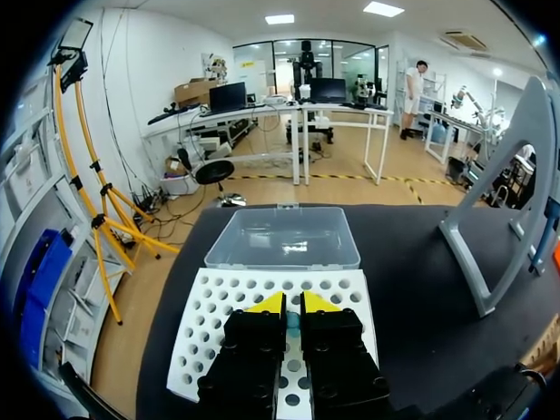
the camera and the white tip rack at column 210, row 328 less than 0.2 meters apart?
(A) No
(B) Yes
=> B
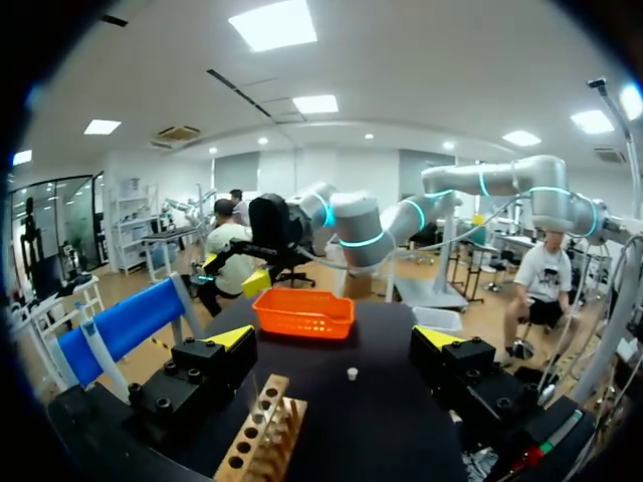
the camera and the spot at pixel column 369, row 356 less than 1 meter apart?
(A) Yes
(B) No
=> A
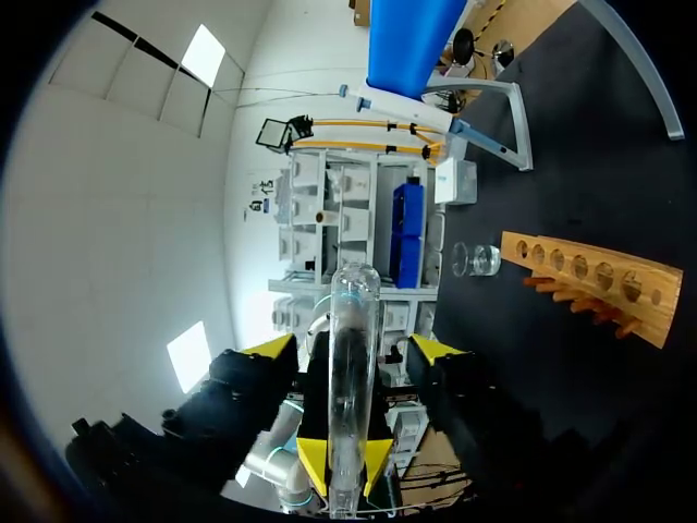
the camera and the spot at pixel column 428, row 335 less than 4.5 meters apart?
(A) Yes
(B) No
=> A
